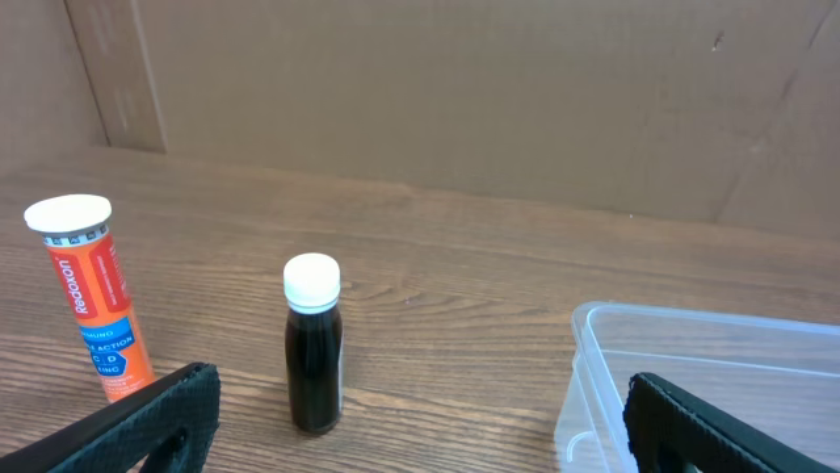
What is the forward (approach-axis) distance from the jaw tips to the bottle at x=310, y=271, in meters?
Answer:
Something like 0.127 m.
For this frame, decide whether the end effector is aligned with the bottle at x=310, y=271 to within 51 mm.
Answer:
No
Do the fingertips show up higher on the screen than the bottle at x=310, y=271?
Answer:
No.
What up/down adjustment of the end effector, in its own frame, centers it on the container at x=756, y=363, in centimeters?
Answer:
Move 11.0 cm down.
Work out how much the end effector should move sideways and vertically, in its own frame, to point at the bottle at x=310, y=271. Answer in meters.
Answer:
Move the gripper 0.059 m left and 0.045 m down.
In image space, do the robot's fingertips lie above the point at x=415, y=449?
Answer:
Yes.
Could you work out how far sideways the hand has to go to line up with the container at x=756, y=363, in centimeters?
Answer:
It's 20.5 cm right.
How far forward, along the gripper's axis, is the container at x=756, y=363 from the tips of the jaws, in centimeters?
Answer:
12.7 cm in the pointing direction.
